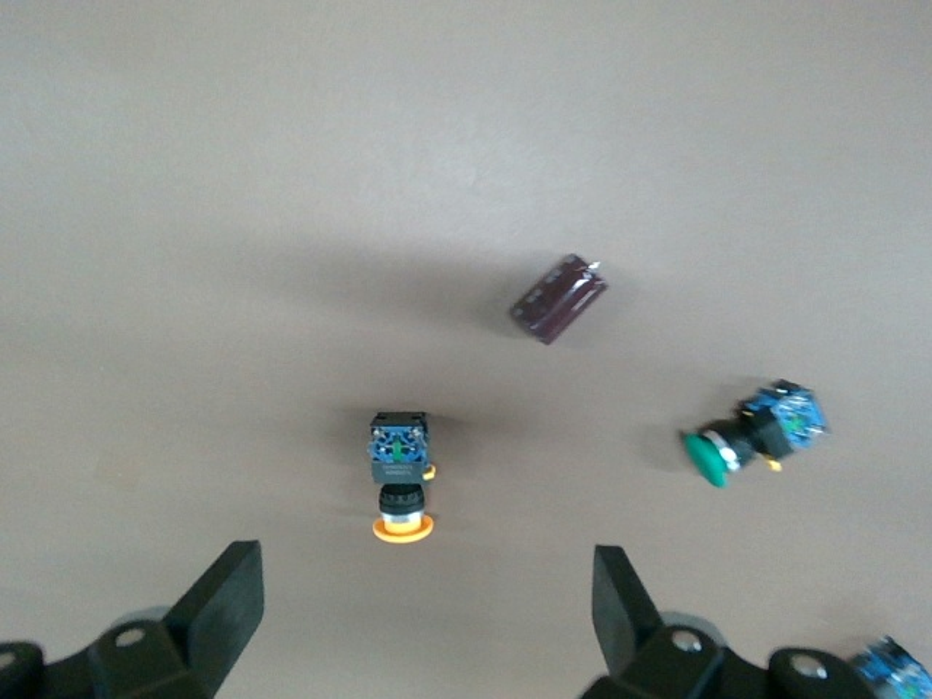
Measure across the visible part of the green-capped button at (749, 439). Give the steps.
Physical span ≈ 8.3 cm
Endpoints: (697, 469), (817, 401)
Span in the image = √((817 − 697)² + (469 − 401)²) = 138 px
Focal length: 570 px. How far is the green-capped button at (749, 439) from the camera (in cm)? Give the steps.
Distance from the camera = focal length × physical span / span in the image = 570 × 8.3 / 138 = 34.3 cm
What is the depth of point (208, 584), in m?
0.126
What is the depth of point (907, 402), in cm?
36.8
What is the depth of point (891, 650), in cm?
39.9
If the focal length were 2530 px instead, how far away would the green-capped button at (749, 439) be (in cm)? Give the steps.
Distance from the camera = focal length × physical span / span in the image = 2530 × 8.3 / 138 = 152.2 cm
